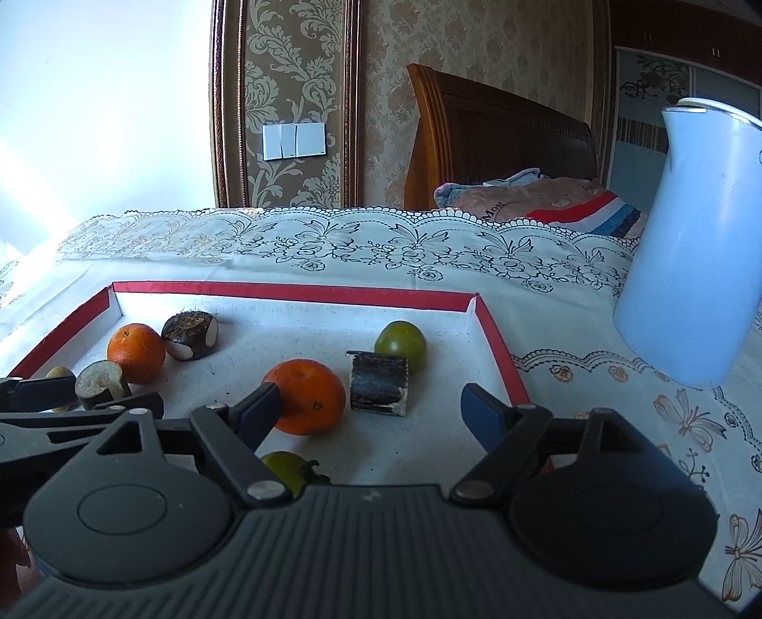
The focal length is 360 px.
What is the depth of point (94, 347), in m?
0.228
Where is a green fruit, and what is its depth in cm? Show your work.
Position in the image: (400, 345)
Opposite edges: (381, 331), (426, 356)
Apparent size = √((426 - 381)² + (356 - 331)²) = 51 px
Physical size ≈ 3.1 cm
Depth = focal length × physical size / apparent size = 360 × 3.1 / 51 = 21.9 cm
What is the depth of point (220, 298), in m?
0.260
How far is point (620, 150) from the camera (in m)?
2.465
